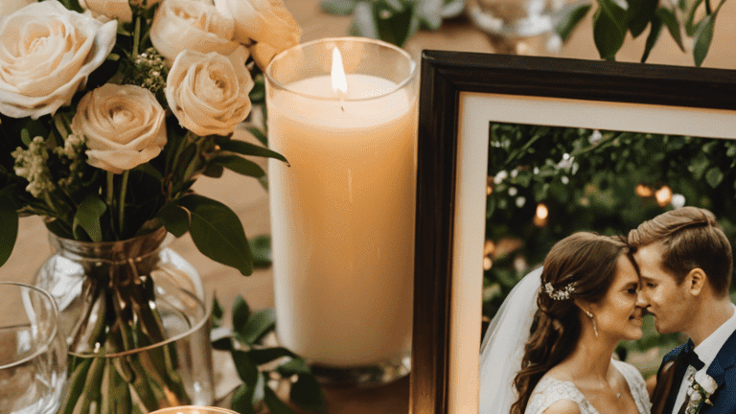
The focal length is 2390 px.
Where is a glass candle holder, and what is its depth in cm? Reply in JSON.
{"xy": [342, 206], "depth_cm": 125.1}
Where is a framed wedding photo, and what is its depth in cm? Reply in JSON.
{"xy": [624, 324], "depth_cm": 114.5}
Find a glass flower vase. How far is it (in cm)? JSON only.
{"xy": [124, 342], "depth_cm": 121.3}
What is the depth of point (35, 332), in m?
1.136
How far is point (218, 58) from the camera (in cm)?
113.1
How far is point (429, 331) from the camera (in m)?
1.164
